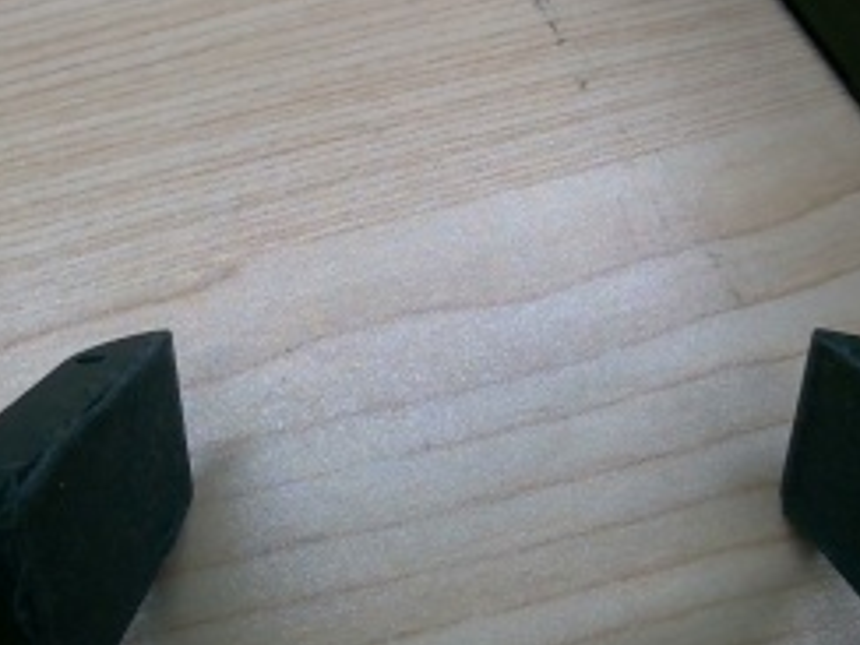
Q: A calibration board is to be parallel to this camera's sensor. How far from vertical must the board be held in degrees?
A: 60
